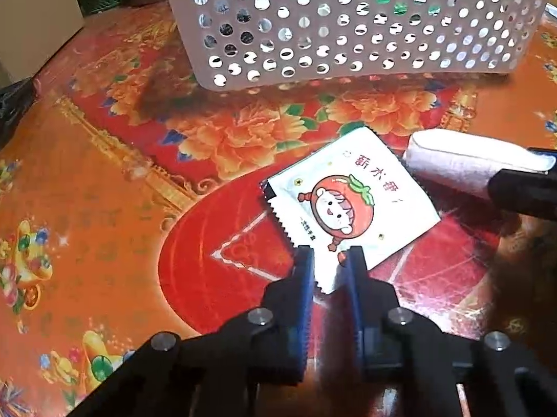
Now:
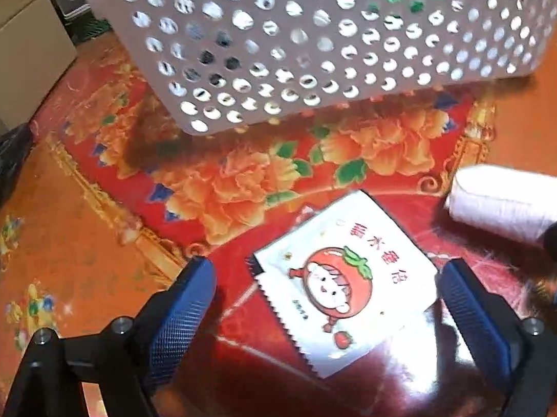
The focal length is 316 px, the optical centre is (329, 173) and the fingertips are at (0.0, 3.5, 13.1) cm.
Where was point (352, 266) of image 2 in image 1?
[356, 193]
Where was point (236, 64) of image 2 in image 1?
[267, 26]
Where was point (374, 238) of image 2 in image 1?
[377, 169]
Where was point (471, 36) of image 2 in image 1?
[460, 31]
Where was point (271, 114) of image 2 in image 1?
[285, 78]
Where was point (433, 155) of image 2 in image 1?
[422, 123]
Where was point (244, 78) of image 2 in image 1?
[271, 39]
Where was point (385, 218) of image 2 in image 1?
[387, 153]
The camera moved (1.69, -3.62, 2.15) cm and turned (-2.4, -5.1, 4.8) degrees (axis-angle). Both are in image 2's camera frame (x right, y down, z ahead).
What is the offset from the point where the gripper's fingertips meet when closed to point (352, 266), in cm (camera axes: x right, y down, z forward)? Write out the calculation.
In image 1: (356, 193)
Lens distortion: small
Corrected for the turn = (356, 193) rotated by (2.4, 5.1, -4.8) degrees = (386, 176)
Disparity in y = 176 - 266 = -90 px
Pixels from centre = 176 - 173 = 3 px
Depth = (focal length × move down - pixels from centre × move ahead) / disparity = (316 × (-3.62) - 3 × 2.15) / (-90) = (-1143.92 - 6.45) / (-90) = -1150.37 / (-90) = 12.8 cm
Right of the camera = (x - centre x) × depth / focal length = (352 - 329) × 12.8 / 316 = 0.9 cm
Down from the camera = (y - centre y) × depth / focal length = (266 - 173) × 12.8 / 316 = 3.8 cm
From the fingertips = (right, down, depth) - fingertips = (0.9, 3.8, 12.8) - (0.0, 3.5, 13.1) = (0.9, 0.3, -0.3) cm
Between the fingers? yes
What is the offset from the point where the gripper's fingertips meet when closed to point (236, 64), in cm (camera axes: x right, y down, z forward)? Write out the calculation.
In image 1: (267, 26)
Lens distortion: too large to triangulate
Estimated depth ≈ 14.7 cm
Right of the camera ≈ -4.7 cm
Down from the camera ≈ -5.5 cm
From the fingertips = (right, down, depth) - fingertips = (-4.7, -5.5, 14.7) - (0.0, 3.5, 13.1) = (-4.7, -9.0, 1.6) cm
Between the fingers? no
